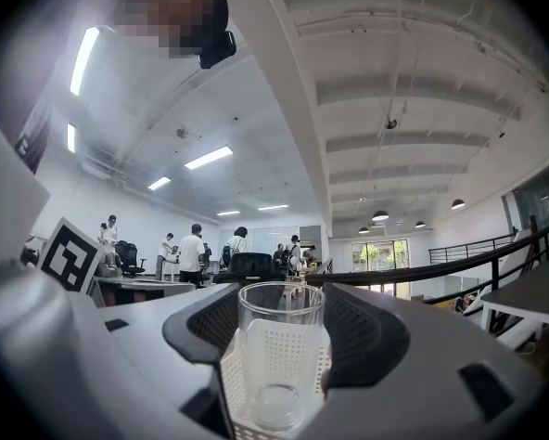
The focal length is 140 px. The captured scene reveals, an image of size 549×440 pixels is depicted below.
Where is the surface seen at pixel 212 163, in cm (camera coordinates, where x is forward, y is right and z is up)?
(384.3, -183.8, 165.4)

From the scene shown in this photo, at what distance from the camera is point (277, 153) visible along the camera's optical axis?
3427mm

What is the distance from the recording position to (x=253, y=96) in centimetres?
194.4

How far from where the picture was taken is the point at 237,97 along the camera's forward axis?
6.457 ft

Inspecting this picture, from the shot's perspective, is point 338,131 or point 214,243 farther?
point 214,243

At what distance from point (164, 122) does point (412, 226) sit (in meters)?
9.034

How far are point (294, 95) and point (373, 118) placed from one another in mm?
2588

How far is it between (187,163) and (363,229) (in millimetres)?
6326

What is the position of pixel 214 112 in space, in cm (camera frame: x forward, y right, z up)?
(223.8, -118.4, 207.1)

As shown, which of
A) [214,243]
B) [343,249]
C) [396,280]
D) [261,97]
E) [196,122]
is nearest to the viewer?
[396,280]

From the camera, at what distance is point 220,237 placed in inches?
269.83

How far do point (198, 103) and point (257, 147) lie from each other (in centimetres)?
161.3

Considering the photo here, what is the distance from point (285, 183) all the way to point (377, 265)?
4989mm

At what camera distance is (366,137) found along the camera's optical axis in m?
2.661

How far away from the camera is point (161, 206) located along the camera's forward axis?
16.345 ft

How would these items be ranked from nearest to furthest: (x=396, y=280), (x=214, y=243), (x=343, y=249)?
1. (x=396, y=280)
2. (x=343, y=249)
3. (x=214, y=243)

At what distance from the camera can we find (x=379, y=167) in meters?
3.514

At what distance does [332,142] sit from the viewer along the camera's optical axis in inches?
117.95

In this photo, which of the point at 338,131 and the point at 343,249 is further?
the point at 343,249

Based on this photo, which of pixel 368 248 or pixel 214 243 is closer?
pixel 368 248

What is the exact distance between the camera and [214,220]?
6658mm

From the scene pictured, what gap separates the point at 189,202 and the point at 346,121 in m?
6.428

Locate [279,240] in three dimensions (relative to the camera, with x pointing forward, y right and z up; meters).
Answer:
(5.744, 0.209, -0.862)
